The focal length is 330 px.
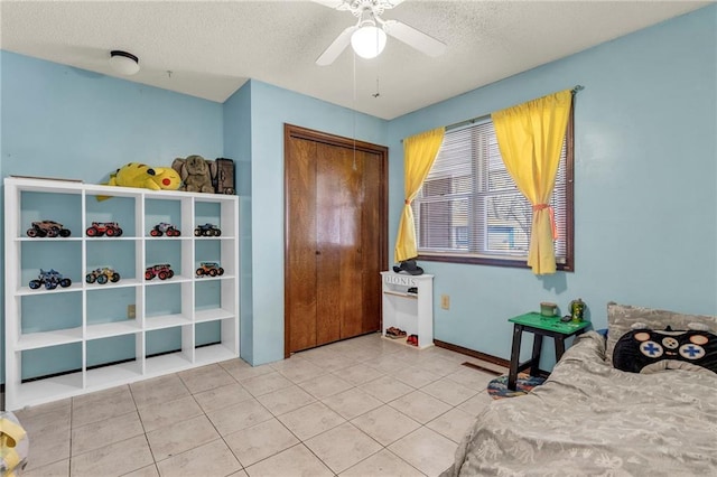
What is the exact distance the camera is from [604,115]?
248 cm

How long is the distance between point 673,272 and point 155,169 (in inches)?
157

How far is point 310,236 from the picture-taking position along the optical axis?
11.7 feet

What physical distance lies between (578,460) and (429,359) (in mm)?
2252

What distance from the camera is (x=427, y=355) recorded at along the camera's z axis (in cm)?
338

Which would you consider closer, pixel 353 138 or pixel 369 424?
pixel 369 424

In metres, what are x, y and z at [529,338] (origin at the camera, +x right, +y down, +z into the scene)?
(1.49, 0.88, 2.92)

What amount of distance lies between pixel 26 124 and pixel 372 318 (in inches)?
147

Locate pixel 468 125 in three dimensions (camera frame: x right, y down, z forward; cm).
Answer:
(111, -114, 337)

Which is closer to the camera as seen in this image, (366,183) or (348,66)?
(348,66)

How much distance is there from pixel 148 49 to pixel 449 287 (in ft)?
11.2

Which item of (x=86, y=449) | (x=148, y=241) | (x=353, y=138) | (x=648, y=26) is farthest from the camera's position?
(x=353, y=138)

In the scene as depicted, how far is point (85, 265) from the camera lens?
2725 mm

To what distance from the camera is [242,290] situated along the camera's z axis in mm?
3303

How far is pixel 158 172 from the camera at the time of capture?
2891 mm

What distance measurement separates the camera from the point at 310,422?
7.16 feet

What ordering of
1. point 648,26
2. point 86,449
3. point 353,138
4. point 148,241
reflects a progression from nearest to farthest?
1. point 86,449
2. point 648,26
3. point 148,241
4. point 353,138

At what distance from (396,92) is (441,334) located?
2.59 metres

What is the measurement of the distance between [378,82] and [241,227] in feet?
6.35

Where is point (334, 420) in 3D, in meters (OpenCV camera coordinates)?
(-0.16, 1.21, 2.21)

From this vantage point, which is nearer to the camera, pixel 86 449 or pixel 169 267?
pixel 86 449

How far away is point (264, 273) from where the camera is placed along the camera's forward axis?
3.21 meters

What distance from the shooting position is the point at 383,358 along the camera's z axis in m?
3.30
